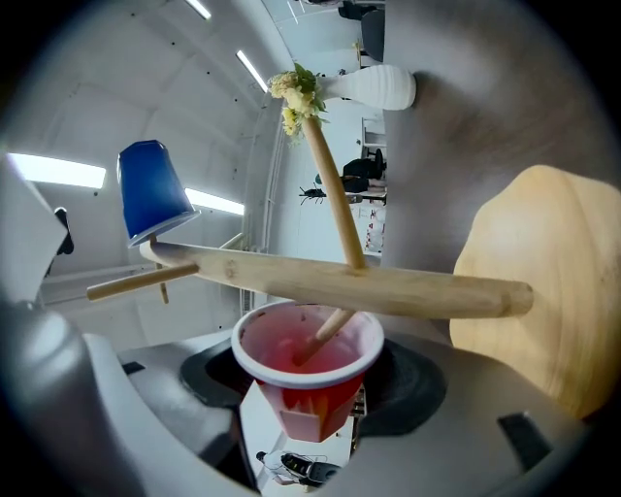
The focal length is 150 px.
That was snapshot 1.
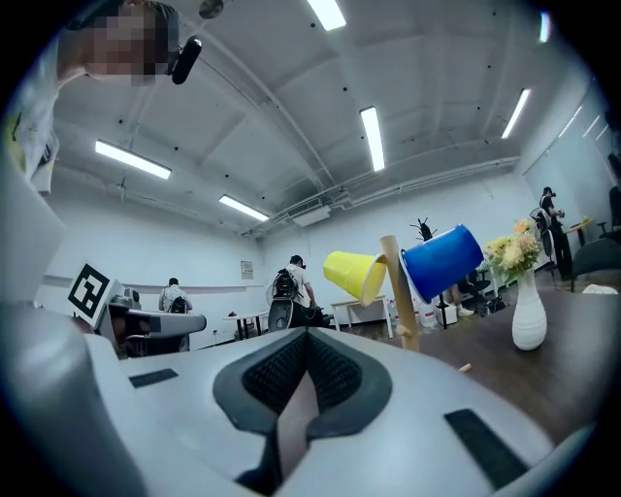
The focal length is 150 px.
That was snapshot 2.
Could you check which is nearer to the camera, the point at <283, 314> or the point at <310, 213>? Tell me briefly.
The point at <283, 314> is in front.
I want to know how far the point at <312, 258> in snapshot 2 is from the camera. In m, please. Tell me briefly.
About 3.91 m from the camera.
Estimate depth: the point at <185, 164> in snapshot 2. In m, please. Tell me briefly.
Approximately 1.81 m.
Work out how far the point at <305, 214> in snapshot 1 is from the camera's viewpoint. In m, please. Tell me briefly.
It's about 3.48 m away.
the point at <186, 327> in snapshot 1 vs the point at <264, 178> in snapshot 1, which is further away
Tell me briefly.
The point at <264, 178> in snapshot 1 is further.
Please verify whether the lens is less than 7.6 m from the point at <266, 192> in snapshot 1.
yes
